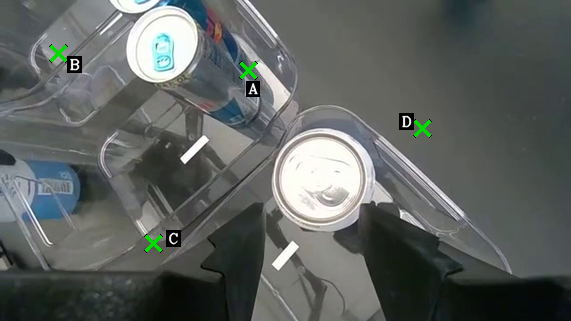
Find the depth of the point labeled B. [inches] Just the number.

15.1

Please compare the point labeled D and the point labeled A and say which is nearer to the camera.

point labeled D

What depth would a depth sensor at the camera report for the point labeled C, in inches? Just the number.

12.9

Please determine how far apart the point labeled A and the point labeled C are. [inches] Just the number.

8.8

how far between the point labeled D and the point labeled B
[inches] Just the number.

18.3

